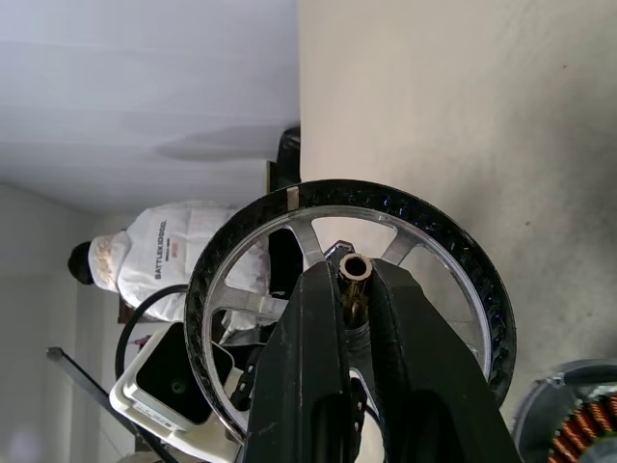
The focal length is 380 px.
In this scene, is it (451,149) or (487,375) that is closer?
(487,375)

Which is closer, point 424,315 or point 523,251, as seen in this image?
point 424,315

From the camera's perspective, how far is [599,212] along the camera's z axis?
113mm

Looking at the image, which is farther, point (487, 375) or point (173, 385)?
point (173, 385)

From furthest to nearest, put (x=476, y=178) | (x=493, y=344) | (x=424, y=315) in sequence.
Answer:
(x=476, y=178), (x=493, y=344), (x=424, y=315)

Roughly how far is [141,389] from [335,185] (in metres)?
0.135

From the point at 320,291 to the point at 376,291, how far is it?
1.5cm

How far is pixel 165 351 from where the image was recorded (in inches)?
7.53

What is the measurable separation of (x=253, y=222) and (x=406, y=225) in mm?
45

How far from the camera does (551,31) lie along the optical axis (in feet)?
0.428

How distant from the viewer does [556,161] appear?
0.127m

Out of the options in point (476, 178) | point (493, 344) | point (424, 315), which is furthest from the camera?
point (476, 178)

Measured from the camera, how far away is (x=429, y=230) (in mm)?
110

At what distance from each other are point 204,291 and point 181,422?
4.05 inches

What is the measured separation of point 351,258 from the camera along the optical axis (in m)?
0.092

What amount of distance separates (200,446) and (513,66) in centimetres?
22.0

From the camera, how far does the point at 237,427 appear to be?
11.9cm

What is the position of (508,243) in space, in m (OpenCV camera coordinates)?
(0.081, 0.004, 0.151)

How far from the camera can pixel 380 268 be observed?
0.089 metres

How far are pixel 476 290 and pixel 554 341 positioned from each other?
0.043 meters

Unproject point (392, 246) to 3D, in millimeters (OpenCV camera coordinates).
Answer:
(27, 4, 116)

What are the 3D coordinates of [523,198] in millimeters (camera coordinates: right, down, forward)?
(83, -13, 143)

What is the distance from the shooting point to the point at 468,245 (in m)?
0.109
